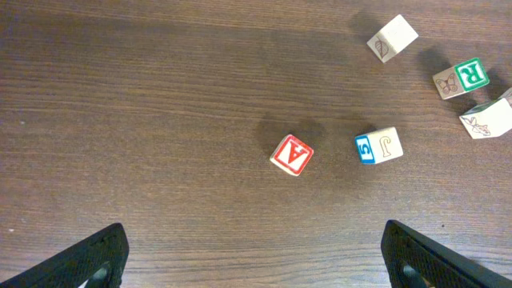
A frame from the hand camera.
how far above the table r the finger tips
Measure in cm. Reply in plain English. To bring its tips level with the table, the hand must descend 18.1 cm.
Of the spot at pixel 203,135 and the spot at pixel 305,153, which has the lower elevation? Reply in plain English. Of the spot at pixel 203,135 and the spot at pixel 305,153, the spot at pixel 203,135 is lower.
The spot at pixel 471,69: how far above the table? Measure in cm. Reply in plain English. Relative to the table, the height of the spot at pixel 471,69 is 3.3 cm.
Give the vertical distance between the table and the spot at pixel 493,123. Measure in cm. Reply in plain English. Relative to the table, the height of the spot at pixel 493,123 is 3.2 cm.
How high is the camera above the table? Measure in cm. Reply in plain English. The camera is 27.8 cm above the table.
